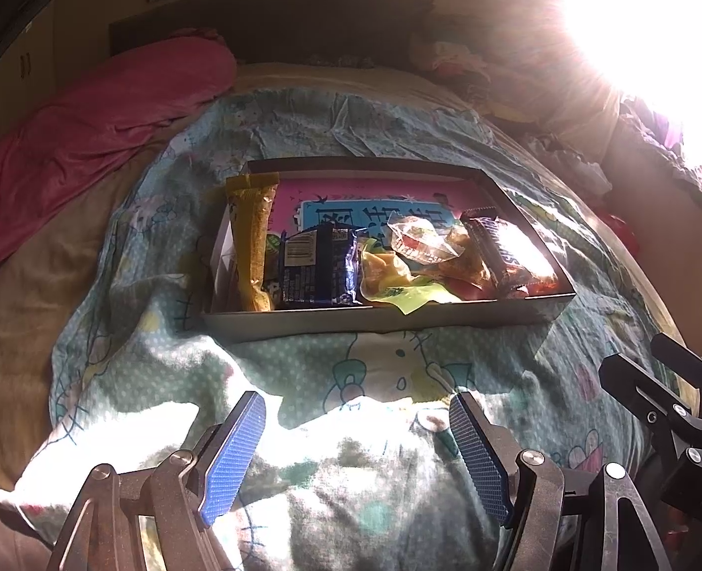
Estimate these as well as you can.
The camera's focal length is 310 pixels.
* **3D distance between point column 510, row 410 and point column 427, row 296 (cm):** 10.7
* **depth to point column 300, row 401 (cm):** 17.7
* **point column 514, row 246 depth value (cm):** 23.9
